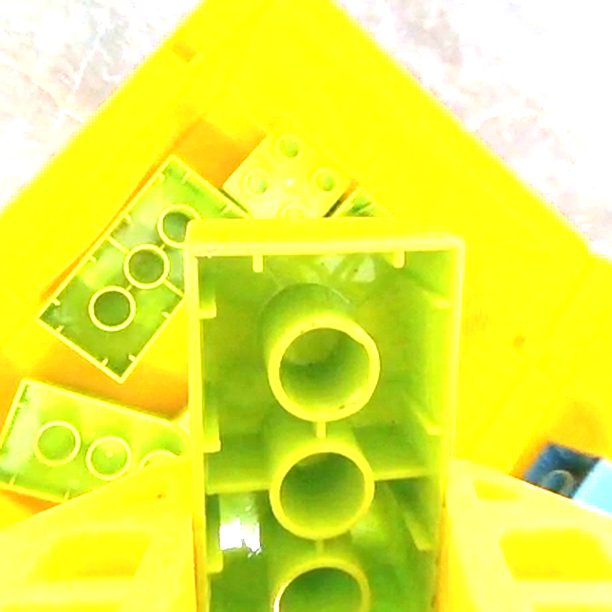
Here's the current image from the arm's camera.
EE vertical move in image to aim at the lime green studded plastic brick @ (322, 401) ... Up.
